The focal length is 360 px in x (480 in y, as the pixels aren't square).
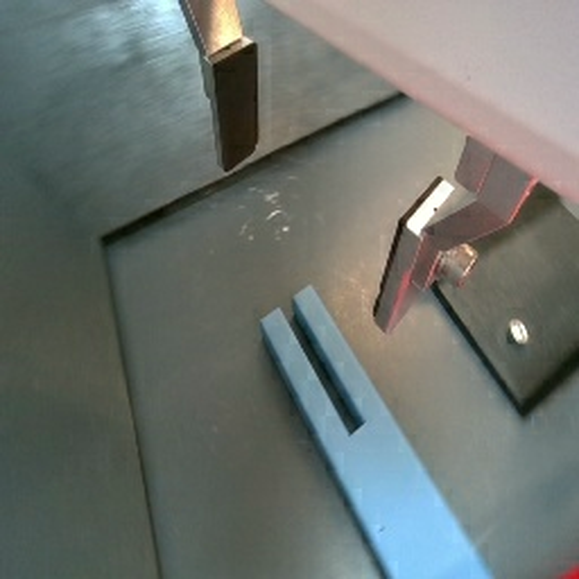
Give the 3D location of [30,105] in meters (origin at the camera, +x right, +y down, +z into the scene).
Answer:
(-0.181, -0.101, 0.252)

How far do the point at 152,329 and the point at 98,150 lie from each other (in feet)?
0.372

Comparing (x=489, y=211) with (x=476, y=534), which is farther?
(x=476, y=534)

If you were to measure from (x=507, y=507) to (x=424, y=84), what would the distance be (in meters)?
0.190

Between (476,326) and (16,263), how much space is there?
0.284 meters

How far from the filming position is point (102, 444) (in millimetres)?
189

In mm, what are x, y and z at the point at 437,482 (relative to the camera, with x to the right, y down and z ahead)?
(85, 79, 193)

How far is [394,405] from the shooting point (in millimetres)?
213

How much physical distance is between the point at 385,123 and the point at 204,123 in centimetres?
16.6

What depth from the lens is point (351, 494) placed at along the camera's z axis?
0.179 metres

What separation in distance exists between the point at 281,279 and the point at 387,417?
0.104m

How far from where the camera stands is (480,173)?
8.9cm

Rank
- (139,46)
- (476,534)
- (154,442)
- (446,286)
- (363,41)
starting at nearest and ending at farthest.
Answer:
(363,41) → (476,534) → (154,442) → (446,286) → (139,46)

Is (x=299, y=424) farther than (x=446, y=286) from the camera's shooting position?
No

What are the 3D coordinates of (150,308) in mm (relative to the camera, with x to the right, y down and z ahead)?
(-95, 9, 253)

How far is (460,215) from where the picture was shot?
3.74 inches

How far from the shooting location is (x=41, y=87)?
0.253m

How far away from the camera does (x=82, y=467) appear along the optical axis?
17.5 cm

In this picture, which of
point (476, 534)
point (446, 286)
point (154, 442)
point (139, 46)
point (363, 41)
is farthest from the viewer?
point (139, 46)

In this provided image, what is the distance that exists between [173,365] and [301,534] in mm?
112

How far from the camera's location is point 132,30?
0.873ft

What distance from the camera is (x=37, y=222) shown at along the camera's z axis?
0.777ft

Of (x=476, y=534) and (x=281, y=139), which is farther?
(x=281, y=139)
